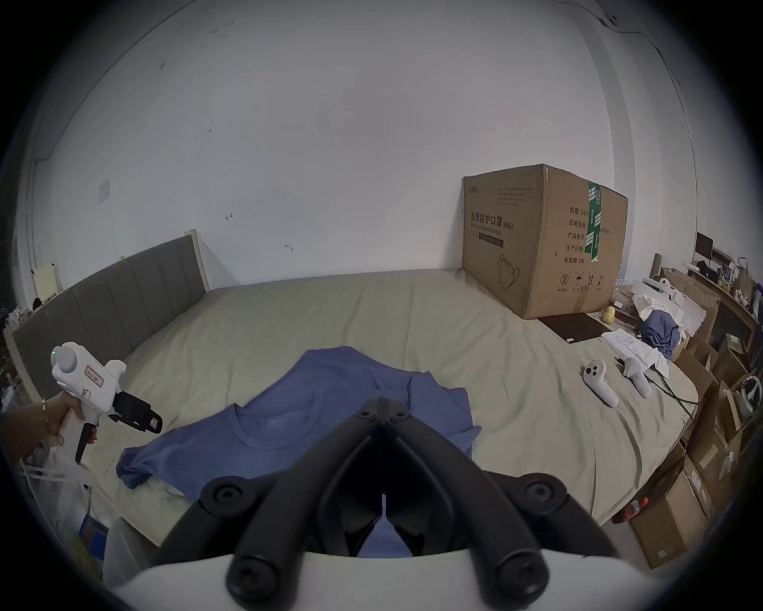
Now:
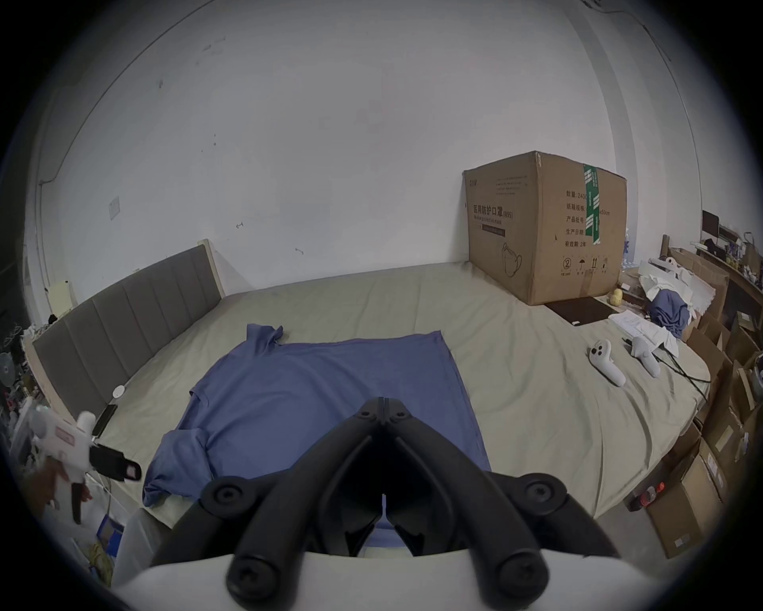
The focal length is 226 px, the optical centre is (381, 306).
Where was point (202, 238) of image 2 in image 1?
[189, 228]
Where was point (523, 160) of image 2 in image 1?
[530, 172]
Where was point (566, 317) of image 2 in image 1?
[560, 334]
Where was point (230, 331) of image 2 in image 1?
[213, 328]
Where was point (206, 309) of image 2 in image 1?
[189, 303]
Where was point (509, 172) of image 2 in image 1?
[512, 183]
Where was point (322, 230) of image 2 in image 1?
[314, 227]
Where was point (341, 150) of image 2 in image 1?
[341, 146]
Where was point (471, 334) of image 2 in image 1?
[466, 347]
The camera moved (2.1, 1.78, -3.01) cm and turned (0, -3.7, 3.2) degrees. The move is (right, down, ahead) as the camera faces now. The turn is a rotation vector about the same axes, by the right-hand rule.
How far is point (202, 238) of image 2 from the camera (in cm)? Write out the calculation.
Same point in image 1: (189, 228)
Lens distortion: too large to triangulate
Estimated depth ≈ 108.2 cm
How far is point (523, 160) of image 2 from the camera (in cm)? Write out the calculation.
Same point in image 1: (530, 172)
Lens distortion: too large to triangulate
Estimated depth ≈ 50.8 cm
